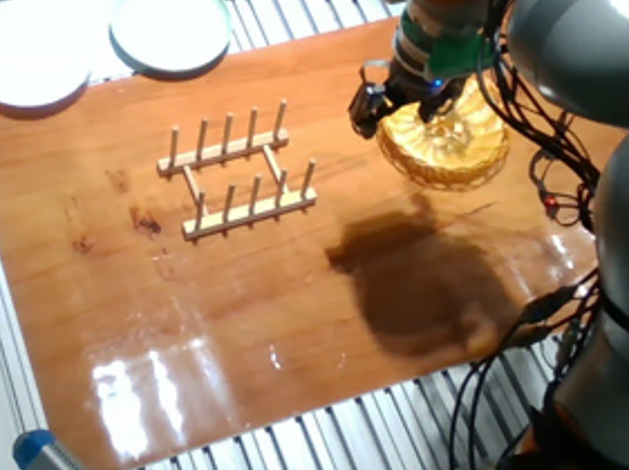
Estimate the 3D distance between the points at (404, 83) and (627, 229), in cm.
52.2
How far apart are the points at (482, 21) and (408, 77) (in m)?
0.14
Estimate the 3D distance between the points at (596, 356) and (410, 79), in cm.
43.6
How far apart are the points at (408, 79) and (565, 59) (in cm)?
37.1
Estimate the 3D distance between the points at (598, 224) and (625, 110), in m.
0.13
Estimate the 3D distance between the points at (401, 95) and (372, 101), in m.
0.04
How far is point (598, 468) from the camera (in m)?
0.91
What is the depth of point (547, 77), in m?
0.86
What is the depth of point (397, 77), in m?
1.22
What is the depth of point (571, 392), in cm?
93.1
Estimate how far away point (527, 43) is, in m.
0.88
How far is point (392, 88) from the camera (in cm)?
123.6
